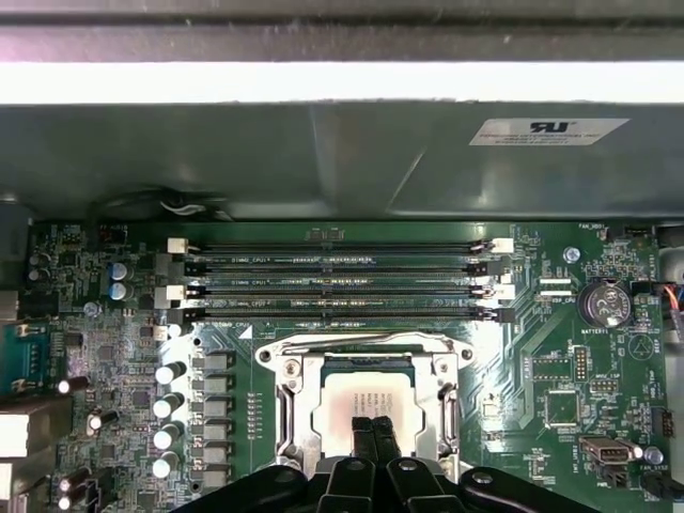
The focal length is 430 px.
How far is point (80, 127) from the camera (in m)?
0.101
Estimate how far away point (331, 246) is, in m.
0.200
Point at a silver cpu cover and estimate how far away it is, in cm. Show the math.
Position in the image: (336, 378)
Edge pixels: (277, 401), (457, 407)
Size in the image = sqrt((457 - 277)^2 + (407 - 401)^2) = 180 px
Physical size ≈ 8.2 cm
Distance from the camera = focal length * physical size / size in the image = 430 * 8.2 / 180 = 19.6 cm
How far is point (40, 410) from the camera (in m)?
0.173
